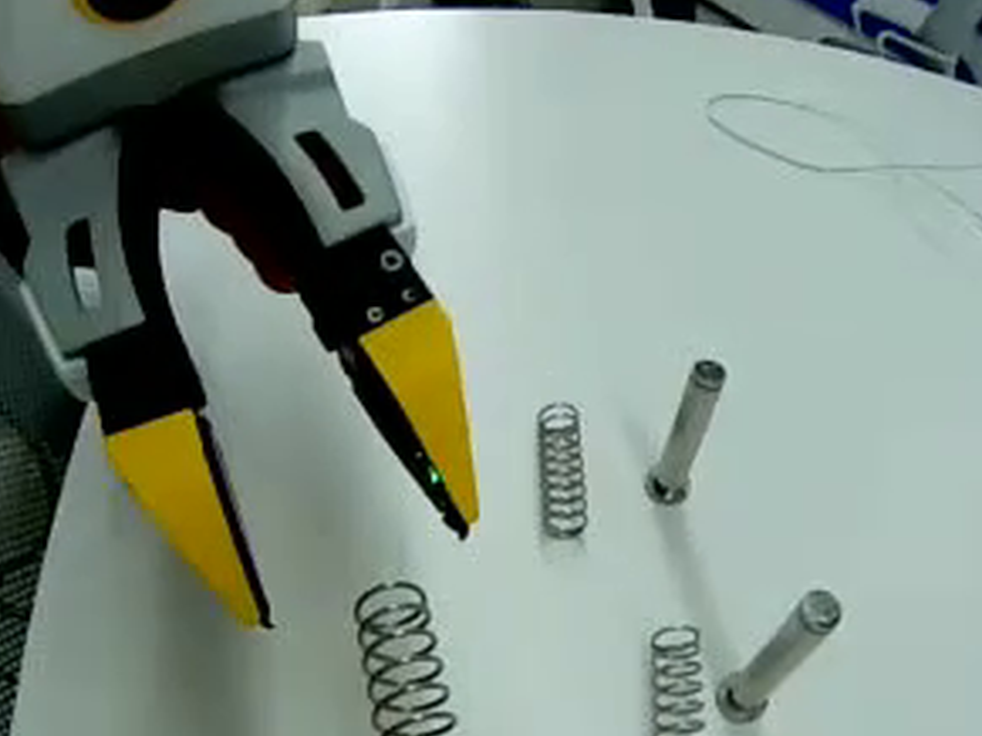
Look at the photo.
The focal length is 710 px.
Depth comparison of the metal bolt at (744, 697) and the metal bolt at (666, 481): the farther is the metal bolt at (666, 481).
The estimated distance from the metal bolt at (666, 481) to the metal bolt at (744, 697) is 8.4 centimetres.
